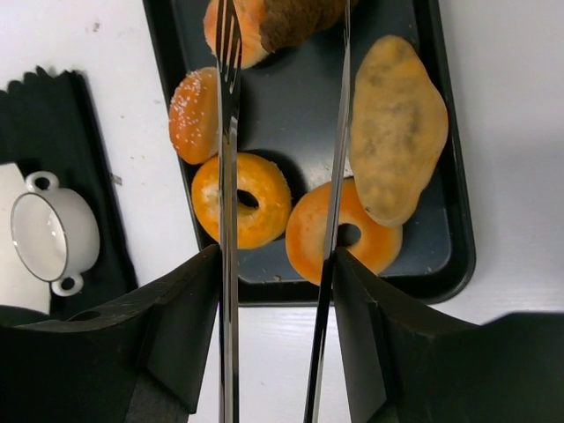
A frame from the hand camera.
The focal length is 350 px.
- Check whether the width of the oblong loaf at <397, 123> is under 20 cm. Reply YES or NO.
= YES
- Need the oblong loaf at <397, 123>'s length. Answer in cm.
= 12
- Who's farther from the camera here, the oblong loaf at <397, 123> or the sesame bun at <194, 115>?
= sesame bun
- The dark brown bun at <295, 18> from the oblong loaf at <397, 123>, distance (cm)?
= 10
